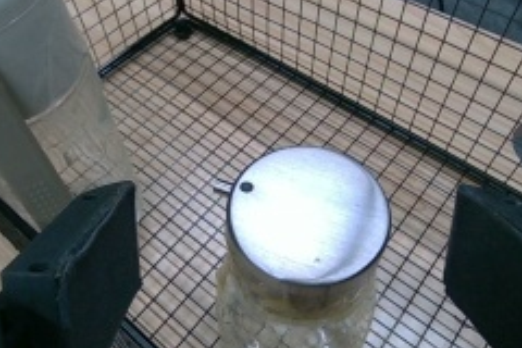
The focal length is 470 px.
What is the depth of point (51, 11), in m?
0.15
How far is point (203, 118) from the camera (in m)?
0.32
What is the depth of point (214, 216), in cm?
27.4
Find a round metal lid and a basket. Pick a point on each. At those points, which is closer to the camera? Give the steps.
Round metal lid: at (307, 218), depth ≈ 14.3 cm
Basket: at (216, 53), depth ≈ 35.3 cm
Comparison: 14.3 < 35.3
Closer to the camera: round metal lid
